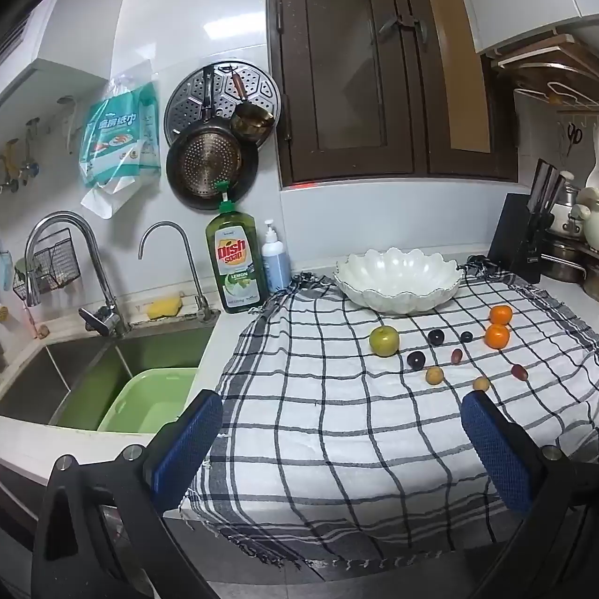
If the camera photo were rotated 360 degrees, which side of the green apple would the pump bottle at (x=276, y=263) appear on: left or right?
left

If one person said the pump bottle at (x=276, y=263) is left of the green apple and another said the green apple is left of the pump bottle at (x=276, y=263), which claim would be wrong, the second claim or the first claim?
the second claim

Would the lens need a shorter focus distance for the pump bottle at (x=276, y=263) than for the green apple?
no

